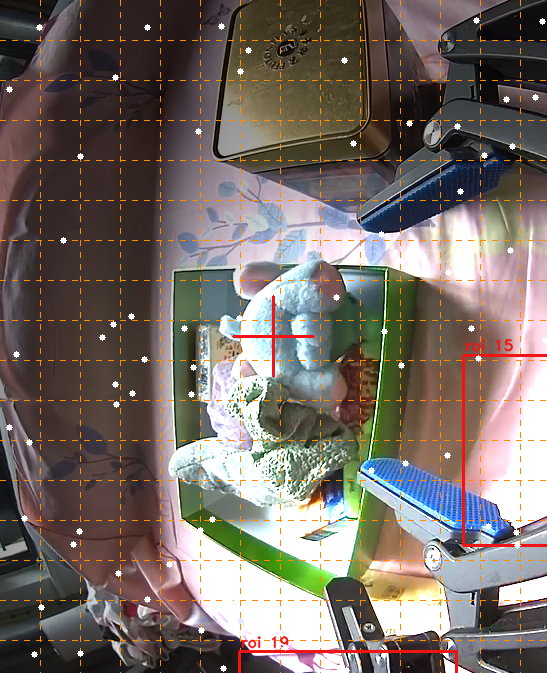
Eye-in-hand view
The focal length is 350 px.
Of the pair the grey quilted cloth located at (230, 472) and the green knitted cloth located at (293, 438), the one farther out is the grey quilted cloth.
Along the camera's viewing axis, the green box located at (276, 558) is 30 centimeters out.
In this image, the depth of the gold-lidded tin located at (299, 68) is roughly 14 centimeters.
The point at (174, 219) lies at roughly 42 centimeters from the camera.
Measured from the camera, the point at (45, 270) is 42 centimeters away.
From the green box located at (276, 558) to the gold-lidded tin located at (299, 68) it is 39 centimeters.
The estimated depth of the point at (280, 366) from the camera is 22 centimeters.
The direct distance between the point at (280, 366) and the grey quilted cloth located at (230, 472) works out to 12 centimeters.
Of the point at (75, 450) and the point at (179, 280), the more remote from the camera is the point at (75, 450).
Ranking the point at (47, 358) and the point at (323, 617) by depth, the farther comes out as the point at (47, 358).
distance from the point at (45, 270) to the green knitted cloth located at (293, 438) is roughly 42 centimeters
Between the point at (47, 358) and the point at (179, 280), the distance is 28 centimeters.
